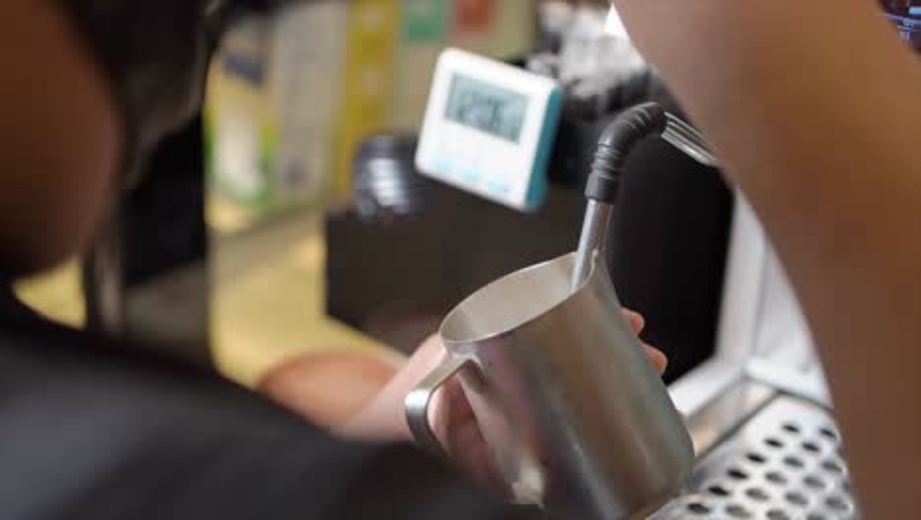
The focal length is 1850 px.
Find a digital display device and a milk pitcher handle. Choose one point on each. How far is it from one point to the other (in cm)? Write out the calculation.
Digital display device: at (489, 129), depth ≈ 105.8 cm
Milk pitcher handle: at (424, 402), depth ≈ 84.7 cm
Gap across the image ≈ 14.4 cm
Depth gap = 105.8 − 84.7 = 21.1 cm
Distance = √(gap across the image² + depth gap²) = √(14.4² + 21.1²) = 25.5 cm
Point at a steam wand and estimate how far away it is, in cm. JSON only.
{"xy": [616, 164], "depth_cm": 89.4}
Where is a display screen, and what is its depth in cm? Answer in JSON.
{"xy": [487, 107], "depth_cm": 104.9}
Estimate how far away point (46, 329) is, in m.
0.72
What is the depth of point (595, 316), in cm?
84.9
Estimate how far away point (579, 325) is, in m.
0.84
